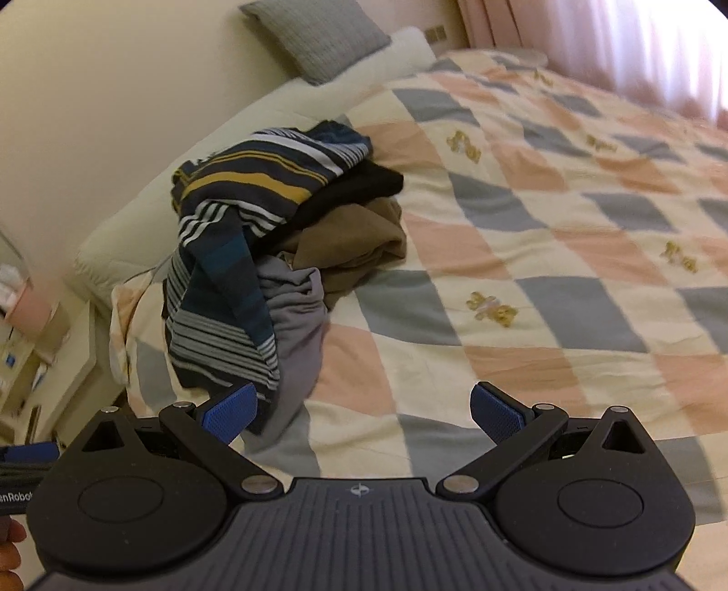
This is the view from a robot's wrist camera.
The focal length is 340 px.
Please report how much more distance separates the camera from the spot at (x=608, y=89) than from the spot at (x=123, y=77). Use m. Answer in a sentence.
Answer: The gap is 0.36 metres.
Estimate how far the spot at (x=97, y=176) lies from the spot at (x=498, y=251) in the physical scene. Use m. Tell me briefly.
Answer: About 1.05 metres, straight-line.
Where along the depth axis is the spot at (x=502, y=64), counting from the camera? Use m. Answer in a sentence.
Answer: The spot at (x=502, y=64) sits about 0.81 metres away.
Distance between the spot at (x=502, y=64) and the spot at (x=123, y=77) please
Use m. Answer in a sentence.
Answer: My estimate is 1.15 metres.
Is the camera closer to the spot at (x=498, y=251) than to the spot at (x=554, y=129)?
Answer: yes
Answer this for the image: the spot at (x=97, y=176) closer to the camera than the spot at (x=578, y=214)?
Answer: no
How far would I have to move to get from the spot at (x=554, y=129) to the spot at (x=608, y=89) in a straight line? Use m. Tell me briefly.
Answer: 0.93 metres or so.
